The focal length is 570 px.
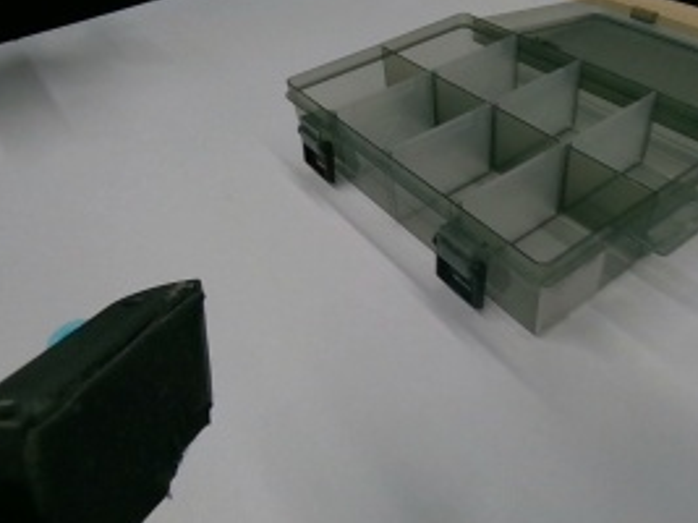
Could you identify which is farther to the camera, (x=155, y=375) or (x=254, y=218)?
(x=254, y=218)

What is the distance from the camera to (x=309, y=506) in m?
0.19

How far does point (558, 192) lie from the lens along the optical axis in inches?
9.98

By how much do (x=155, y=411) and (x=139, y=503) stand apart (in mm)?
11

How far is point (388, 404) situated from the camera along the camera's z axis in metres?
0.21

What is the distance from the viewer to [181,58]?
1.533 ft

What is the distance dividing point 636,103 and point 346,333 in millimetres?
172

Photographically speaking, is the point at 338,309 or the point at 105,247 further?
the point at 105,247

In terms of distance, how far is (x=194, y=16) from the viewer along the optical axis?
53.0cm

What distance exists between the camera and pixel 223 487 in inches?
7.90

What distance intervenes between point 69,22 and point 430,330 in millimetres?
549

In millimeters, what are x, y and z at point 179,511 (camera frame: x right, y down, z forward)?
(-56, 83, 198)

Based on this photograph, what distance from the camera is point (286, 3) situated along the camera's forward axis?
0.52 metres

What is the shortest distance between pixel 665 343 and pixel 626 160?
110 millimetres

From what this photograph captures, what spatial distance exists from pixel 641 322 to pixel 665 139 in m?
0.11

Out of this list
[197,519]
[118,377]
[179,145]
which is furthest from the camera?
[179,145]

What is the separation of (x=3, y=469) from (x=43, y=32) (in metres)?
0.64

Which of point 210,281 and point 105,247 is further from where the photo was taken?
point 105,247

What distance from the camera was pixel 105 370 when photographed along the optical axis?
0.07 m

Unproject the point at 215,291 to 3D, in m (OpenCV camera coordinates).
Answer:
(-0.060, 0.014, 0.270)

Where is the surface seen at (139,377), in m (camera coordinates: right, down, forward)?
(-0.026, 0.015, 0.076)

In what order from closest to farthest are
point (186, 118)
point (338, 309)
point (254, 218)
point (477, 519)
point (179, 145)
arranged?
1. point (477, 519)
2. point (338, 309)
3. point (254, 218)
4. point (179, 145)
5. point (186, 118)

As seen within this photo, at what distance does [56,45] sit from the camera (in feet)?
1.71
